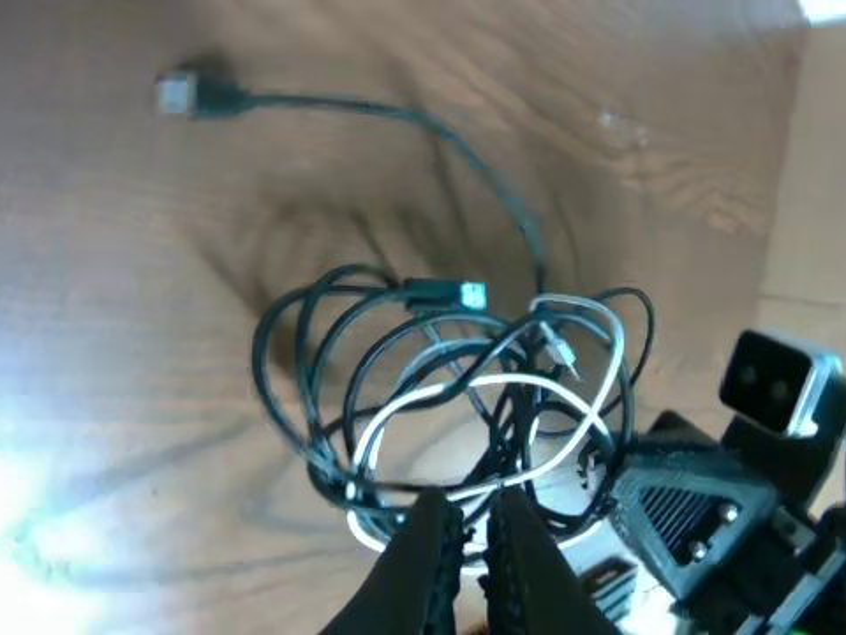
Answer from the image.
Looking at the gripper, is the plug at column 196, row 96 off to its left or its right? Left.
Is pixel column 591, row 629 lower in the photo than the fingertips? Yes.
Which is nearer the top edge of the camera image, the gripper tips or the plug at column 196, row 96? The plug at column 196, row 96.
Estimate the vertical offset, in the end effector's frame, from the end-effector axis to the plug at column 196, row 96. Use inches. Up: 2 inches.
